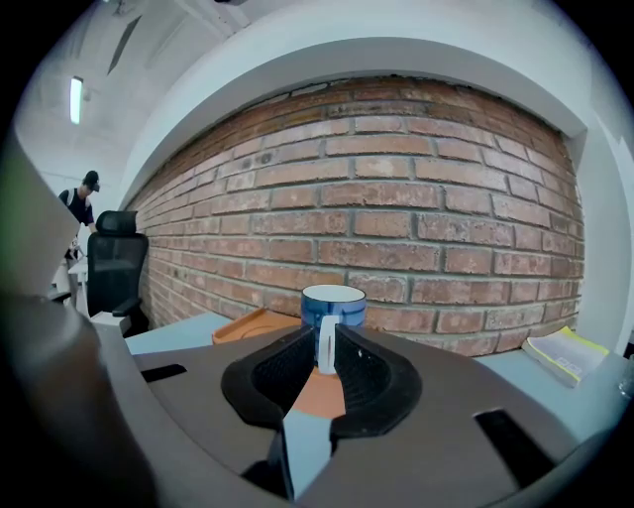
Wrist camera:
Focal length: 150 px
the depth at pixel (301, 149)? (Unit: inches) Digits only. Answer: 12.1
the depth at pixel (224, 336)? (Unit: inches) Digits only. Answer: 7.2
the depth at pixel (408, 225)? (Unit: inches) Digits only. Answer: 9.7
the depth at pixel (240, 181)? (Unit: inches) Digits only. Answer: 14.2
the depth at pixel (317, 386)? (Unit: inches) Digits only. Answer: 5.1
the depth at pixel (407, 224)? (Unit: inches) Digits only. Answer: 9.7
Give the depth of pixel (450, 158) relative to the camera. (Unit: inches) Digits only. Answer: 8.6
